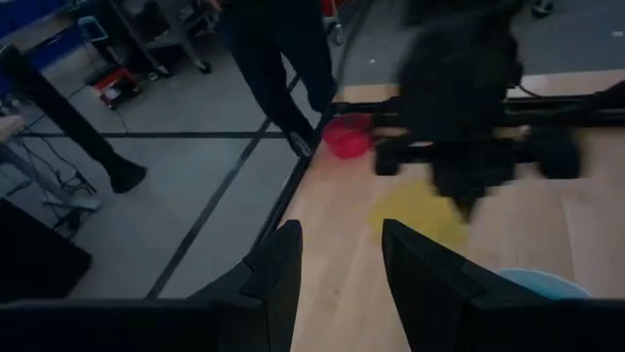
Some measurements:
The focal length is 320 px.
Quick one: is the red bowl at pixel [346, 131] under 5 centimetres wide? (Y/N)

N

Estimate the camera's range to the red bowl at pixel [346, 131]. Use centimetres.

75 centimetres

